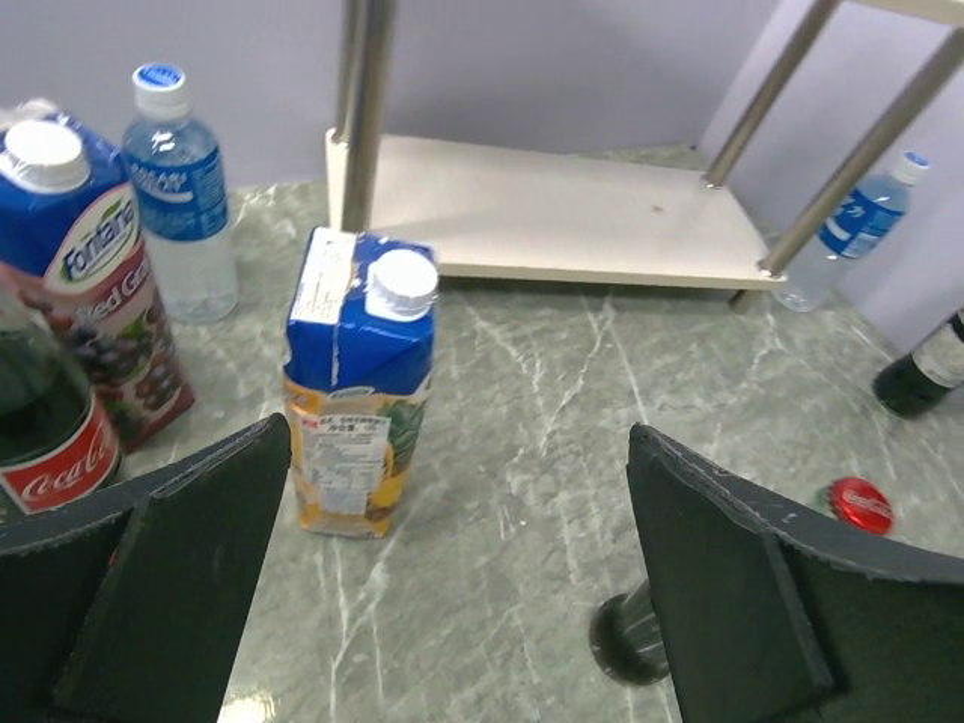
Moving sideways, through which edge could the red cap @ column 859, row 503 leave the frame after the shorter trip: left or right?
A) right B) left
A)
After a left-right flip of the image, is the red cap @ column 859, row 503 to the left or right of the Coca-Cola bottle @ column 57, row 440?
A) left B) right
A)
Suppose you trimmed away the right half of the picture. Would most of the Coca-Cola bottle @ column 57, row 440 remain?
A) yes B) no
A)
